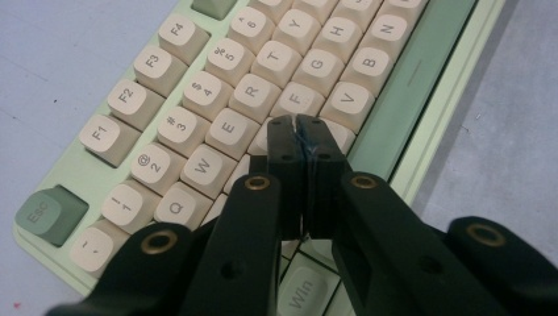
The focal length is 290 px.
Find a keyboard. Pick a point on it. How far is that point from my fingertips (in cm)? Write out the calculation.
Where the fingertips would meet: pixel (291, 145), depth ≈ 10.8 cm
Keyboard: pixel (363, 63), depth ≈ 11.8 cm
Ahead = object depth - fingertip depth = 11.8 - 10.8 = 1.0 cm
Right of the fingertips ≈ 3.0 cm
Down from the fingertips ≈ -3.5 cm
Total distance = sqrt(ahead^2 + right^2 + down^2) = sqrt(1.0^2 + 3.0^2 + (-3.5)^2) = 4.7 cm
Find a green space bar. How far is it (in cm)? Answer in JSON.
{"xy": [378, 148], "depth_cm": 10.8}
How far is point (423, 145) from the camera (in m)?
0.11
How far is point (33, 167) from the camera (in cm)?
16.5
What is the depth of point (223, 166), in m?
0.11
